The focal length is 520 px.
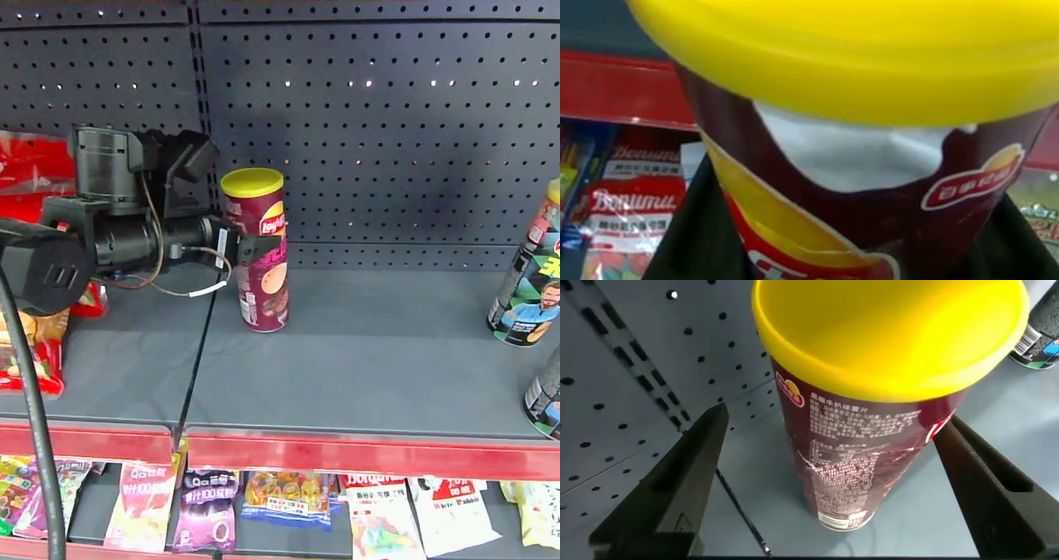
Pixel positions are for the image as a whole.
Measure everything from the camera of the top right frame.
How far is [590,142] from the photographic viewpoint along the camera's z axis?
0.735 metres

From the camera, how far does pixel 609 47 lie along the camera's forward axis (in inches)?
11.92

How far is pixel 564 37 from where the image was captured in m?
0.303

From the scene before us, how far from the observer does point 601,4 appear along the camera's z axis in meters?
0.329

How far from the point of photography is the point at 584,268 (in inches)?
25.10

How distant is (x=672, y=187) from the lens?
2.238 feet

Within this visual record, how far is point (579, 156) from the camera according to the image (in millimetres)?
715

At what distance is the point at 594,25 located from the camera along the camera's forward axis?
31.3 centimetres

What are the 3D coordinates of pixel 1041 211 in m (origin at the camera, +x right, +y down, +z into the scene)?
(0.263, 0.082, 0.598)

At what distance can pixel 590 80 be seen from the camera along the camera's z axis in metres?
0.302
